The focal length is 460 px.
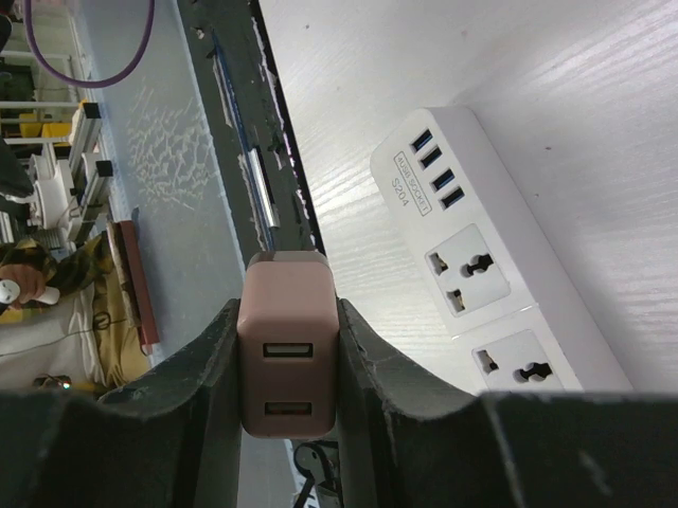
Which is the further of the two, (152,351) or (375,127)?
(152,351)

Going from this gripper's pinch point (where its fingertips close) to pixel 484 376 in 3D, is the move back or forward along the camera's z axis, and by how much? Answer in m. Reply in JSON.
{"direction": "forward", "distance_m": 0.064}

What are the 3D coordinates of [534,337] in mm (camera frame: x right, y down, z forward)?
(78, 34, 192)

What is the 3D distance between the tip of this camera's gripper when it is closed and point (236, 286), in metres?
0.32

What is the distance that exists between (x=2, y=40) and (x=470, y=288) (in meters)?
0.23

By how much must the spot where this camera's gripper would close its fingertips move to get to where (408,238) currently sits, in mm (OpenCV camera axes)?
(50, -25, 84)

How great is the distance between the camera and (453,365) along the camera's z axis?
265 mm

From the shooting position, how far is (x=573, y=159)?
0.20m

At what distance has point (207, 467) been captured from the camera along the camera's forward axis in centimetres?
6.6

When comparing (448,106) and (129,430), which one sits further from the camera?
(448,106)

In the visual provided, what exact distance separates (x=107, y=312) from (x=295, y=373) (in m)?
1.06

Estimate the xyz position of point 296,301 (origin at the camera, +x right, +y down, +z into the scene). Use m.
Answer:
(-0.011, 0.012, 0.118)

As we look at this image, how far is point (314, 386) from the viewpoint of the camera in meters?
0.12

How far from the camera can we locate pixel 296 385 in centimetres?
11.5

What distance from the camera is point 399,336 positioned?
0.963 ft

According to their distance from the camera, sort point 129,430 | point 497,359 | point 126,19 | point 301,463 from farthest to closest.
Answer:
point 126,19 > point 301,463 > point 497,359 > point 129,430

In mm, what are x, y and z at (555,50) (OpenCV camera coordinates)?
(89, -84, 197)

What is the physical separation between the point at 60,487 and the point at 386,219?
0.860 feet

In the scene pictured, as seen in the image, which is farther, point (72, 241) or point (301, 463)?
point (72, 241)

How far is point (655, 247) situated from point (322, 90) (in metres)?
0.21

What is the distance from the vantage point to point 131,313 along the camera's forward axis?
65.4 centimetres

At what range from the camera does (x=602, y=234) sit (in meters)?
0.20

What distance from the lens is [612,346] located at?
7.88 inches

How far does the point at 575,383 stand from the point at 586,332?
0.03 meters

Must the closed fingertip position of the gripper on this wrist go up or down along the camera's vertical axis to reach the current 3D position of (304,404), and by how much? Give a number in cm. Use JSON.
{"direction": "down", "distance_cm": 2.2}

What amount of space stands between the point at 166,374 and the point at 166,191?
1.721 feet

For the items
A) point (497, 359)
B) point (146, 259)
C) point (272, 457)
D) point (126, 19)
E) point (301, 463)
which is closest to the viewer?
point (497, 359)
